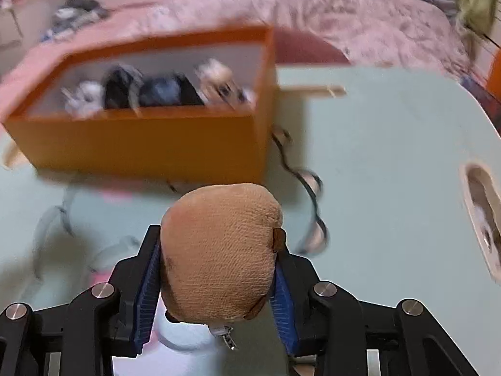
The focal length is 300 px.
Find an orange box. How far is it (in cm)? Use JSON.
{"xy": [154, 142], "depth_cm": 20.8}
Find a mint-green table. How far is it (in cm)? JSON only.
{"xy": [381, 176], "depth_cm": 18.9}
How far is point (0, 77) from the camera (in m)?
1.091
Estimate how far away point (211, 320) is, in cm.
9.0
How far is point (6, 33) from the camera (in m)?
1.002
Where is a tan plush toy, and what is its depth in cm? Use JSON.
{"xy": [222, 258], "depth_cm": 9.2}
